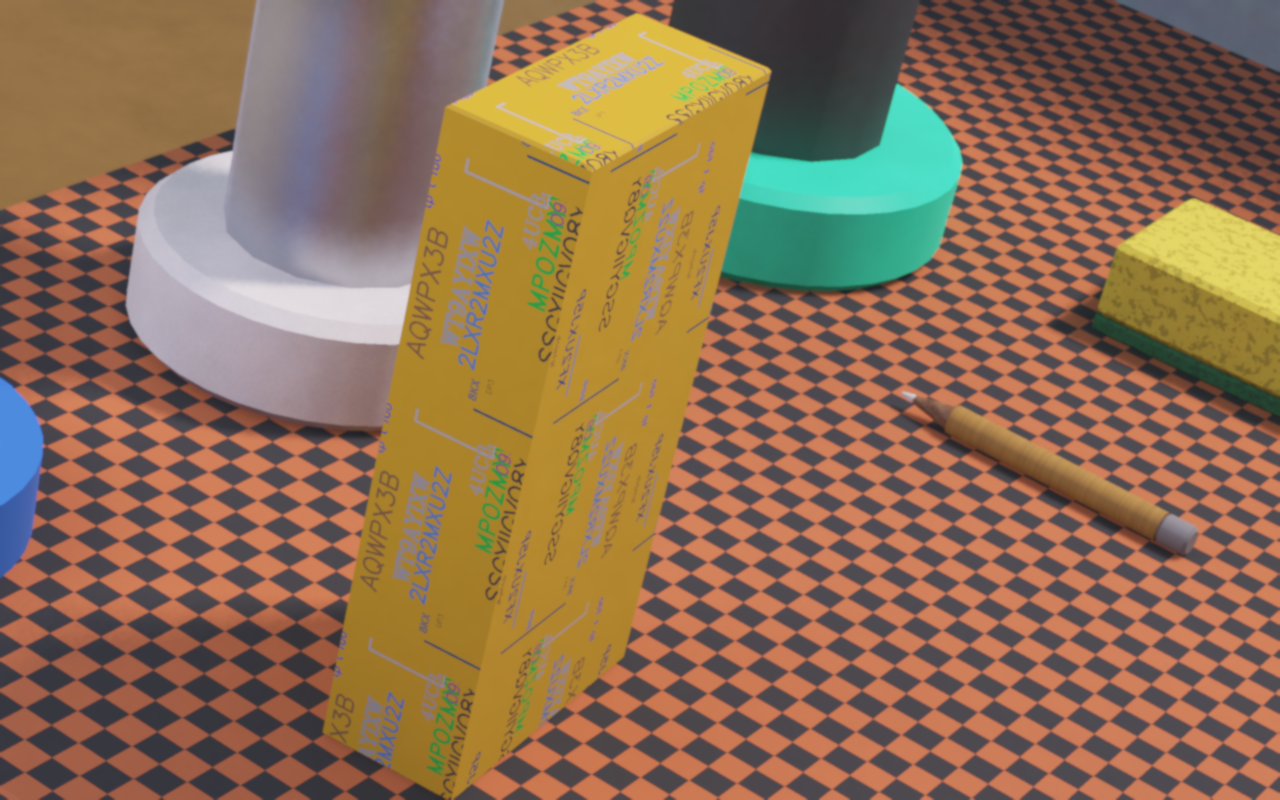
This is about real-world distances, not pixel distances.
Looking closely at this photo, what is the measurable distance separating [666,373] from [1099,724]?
17.0cm

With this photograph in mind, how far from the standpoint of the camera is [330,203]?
33.50 inches

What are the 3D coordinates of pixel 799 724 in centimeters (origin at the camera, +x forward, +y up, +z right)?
(78.5, -8.4, 4.1)

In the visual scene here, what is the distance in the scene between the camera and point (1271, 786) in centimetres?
80.6

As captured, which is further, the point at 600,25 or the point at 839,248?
the point at 600,25

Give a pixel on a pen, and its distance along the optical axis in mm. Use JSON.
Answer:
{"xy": [1061, 475], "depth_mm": 915}

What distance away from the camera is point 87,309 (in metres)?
0.893

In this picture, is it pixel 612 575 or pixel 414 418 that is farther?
pixel 612 575

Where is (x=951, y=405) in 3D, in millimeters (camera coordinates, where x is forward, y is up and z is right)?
(937, -2, 96)

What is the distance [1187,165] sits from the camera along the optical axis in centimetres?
116.4

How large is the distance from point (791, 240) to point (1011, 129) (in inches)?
7.93

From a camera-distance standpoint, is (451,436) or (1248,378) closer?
(451,436)

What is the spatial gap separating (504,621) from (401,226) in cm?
18.5

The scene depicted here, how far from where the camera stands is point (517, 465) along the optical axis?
2.234 ft

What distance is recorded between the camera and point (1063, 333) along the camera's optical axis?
1016 mm

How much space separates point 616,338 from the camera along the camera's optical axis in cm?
69.6

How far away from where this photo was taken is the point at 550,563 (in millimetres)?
718

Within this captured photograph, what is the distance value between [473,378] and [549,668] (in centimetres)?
10.0
